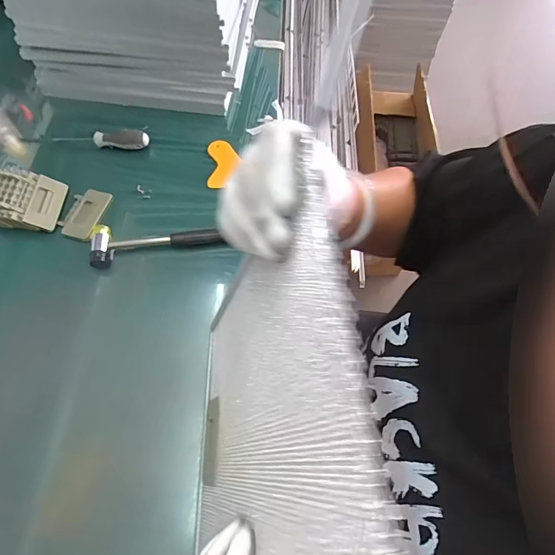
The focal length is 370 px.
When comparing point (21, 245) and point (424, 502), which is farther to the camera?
point (21, 245)

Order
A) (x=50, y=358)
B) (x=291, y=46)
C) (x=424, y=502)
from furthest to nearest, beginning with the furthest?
(x=291, y=46) → (x=50, y=358) → (x=424, y=502)

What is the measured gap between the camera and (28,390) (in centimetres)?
65.2

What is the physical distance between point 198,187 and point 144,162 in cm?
12.7

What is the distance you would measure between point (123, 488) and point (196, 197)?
2.020 ft

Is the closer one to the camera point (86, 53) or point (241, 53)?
point (86, 53)

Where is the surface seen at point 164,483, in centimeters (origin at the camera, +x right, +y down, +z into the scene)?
(-20.6, 37.4, 67.4)

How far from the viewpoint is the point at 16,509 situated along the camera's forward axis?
0.591 m

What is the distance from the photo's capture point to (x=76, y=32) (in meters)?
0.564

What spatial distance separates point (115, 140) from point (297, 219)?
21.13 inches

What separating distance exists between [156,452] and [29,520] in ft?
0.676

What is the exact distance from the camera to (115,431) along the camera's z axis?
689mm

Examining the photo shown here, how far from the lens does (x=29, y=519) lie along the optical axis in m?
0.591

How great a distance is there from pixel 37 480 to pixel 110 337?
0.256 meters

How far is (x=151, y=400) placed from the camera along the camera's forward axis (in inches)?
28.07

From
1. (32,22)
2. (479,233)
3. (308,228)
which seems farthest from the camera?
(32,22)

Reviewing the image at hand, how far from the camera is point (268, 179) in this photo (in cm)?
20.2

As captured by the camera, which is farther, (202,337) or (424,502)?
(202,337)

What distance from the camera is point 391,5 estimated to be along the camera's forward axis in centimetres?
129.3

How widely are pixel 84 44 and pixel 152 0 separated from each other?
0.500 feet

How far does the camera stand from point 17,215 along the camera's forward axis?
20.80 inches

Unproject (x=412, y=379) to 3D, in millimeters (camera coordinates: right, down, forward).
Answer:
(104, 79, 286)

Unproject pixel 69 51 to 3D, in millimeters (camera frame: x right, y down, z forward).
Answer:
(-332, -361, 593)
